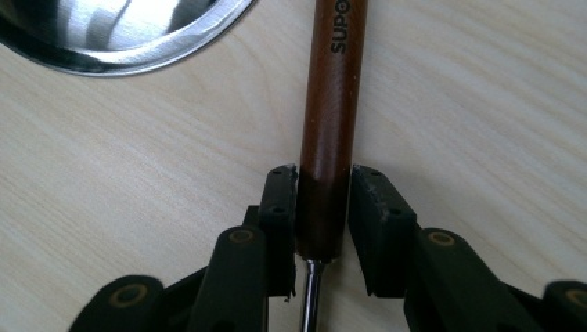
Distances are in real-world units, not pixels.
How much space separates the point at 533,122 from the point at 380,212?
0.268 ft

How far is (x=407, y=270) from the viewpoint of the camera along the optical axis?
7.1 centimetres

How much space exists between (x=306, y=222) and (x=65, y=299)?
0.372 feet

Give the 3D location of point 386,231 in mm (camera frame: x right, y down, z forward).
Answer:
(21, 15, 69)

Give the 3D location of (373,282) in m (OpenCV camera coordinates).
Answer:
(0.020, 0.029, 0.074)

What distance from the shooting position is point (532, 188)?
0.109 meters

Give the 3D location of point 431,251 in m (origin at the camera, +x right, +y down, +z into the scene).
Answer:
(0.028, 0.018, 0.062)

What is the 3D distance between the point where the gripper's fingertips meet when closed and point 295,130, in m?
0.022

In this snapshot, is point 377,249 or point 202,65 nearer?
point 377,249

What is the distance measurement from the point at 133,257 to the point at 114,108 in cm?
6.2

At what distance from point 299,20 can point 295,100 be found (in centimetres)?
3.0

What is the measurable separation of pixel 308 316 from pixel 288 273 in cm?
2.4

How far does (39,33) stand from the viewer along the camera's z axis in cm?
12.2

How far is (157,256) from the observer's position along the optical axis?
0.122m

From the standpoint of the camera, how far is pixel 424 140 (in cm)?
11.2

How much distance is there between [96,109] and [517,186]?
0.544 ft

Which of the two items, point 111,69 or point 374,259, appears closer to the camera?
point 374,259

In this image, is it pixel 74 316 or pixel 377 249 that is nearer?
pixel 377 249

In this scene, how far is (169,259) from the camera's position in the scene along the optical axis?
0.121 metres

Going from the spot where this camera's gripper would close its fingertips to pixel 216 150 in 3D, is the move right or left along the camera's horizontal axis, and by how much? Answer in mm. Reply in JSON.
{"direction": "left", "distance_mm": 39}

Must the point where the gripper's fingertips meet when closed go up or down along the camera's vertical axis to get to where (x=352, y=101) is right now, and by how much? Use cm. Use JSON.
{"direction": "up", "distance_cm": 2.5}

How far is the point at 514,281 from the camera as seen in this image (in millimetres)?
111

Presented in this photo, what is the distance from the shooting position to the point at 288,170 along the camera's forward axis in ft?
0.298

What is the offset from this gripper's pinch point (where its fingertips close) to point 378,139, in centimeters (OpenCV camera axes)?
(2.3, -1.7, 0.1)

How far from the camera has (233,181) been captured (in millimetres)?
118
